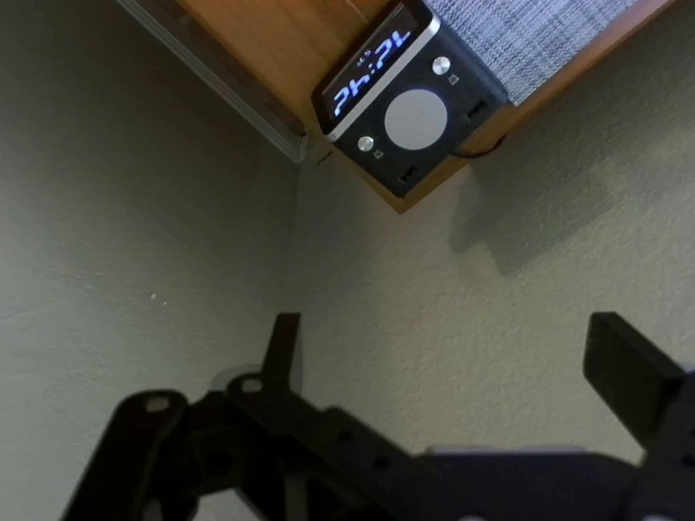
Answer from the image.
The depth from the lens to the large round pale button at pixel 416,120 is 33.3 cm.
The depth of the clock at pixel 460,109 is 33.1 cm.
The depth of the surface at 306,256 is 74.3 cm.
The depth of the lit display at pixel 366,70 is 34.4 cm.
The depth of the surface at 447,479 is 8.2 cm.
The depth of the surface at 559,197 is 44.7 cm.
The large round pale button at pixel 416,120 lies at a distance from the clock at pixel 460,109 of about 2.8 cm.
